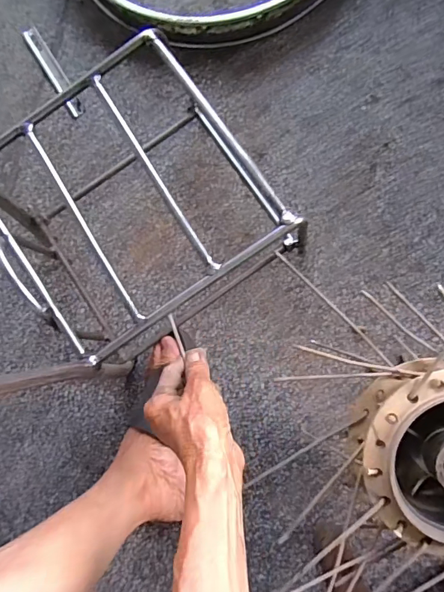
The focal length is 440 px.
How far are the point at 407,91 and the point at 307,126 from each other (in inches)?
5.69

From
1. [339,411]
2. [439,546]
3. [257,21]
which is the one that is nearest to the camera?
[439,546]

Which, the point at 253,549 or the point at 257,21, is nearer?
the point at 253,549

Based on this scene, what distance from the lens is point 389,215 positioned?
0.585 meters

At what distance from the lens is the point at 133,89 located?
0.652 metres

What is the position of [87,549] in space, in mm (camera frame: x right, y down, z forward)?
(-118, 222, 381)

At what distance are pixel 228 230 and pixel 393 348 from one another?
0.270 m

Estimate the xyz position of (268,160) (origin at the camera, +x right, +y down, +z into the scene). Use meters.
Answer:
(0.065, -0.191, 0.613)

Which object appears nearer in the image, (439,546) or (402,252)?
(439,546)

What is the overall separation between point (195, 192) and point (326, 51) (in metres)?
0.276

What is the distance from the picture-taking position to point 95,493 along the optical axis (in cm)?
43.7

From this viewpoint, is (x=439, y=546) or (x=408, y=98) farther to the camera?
(x=408, y=98)

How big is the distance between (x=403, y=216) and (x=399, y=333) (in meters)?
0.155

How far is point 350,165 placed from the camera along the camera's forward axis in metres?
0.601

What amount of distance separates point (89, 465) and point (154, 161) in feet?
1.438

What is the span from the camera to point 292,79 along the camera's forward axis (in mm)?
625

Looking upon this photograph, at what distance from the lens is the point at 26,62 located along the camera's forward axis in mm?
680

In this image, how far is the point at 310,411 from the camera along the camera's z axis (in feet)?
1.879

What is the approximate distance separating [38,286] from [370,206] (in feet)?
1.411

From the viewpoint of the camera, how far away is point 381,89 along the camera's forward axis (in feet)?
1.995

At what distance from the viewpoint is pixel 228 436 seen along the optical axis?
1.123ft

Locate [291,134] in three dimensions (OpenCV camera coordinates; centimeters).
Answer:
(9.9, -22.9, 61.7)

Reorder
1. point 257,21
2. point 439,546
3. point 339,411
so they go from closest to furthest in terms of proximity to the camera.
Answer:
point 439,546 < point 339,411 < point 257,21
